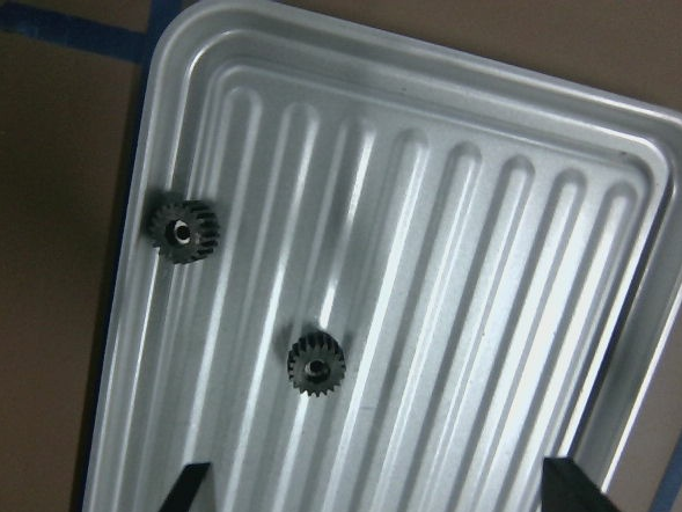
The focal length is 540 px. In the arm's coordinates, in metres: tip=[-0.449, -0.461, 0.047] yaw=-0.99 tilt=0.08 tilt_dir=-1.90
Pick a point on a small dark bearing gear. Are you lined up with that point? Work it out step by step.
Small dark bearing gear: pixel (315, 356)
Spot straight below the gripper: (357, 399)
Gap right in the image ≈ -0.016 m
Gap up in the image ≈ 0.023 m
Image right, in the arm's axes = (cos(yaw), sin(yaw)) = (cos(-0.99), sin(-0.99)) = (0.549, -0.836)
Image up, in the arm's axes = (-sin(yaw), cos(yaw)) = (0.836, 0.549)
Move = gap right × image right + gap up × image up = -0.016 × (0.549, -0.836) + 0.023 × (0.836, 0.549) = (0.010, 0.026) m
Goal = tip + move = (-0.449, -0.461) + (0.010, 0.026) = (-0.439, -0.435) m
Distance to move = √(0.010² + 0.026²) = 0.028 m
Lined up (within 0.02 m)? 0.028 ≥ 0.02, so no
